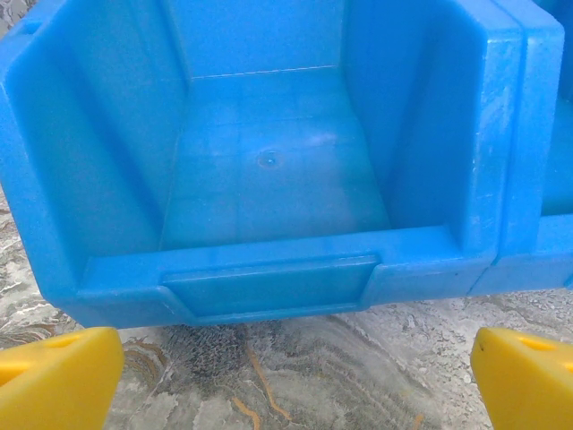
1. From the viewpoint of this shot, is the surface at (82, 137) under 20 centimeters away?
Yes.
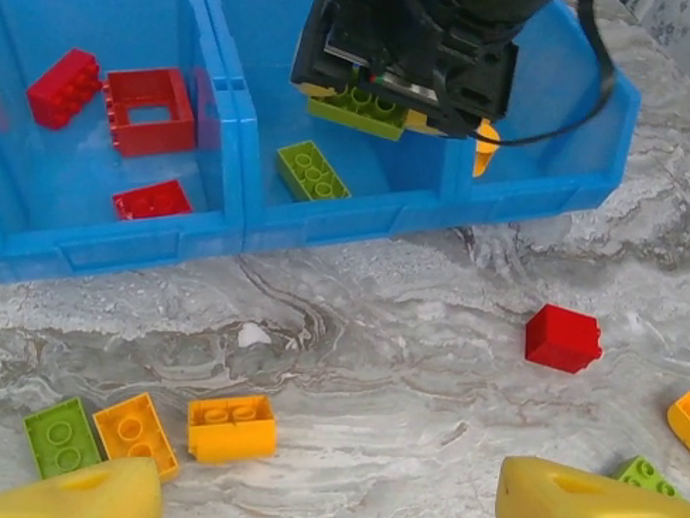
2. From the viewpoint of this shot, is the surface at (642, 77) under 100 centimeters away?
Yes.
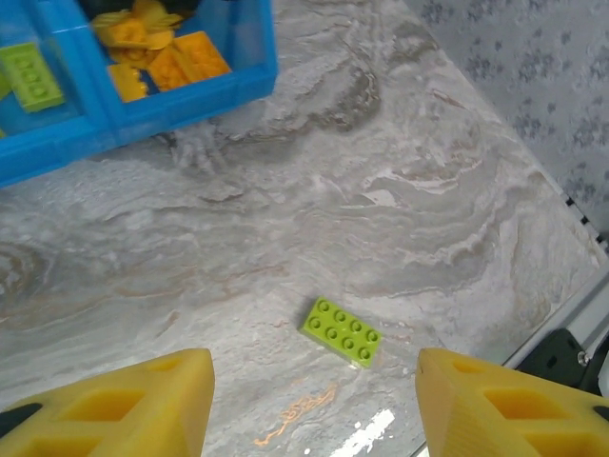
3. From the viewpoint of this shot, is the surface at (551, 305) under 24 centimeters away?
No.
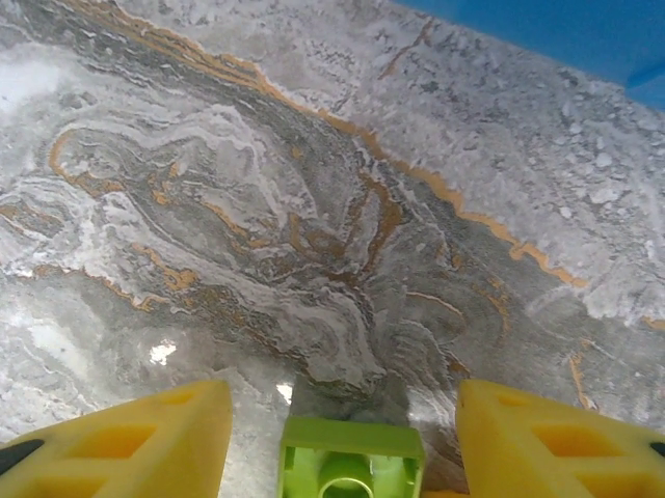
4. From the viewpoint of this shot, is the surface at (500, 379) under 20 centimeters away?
Yes.
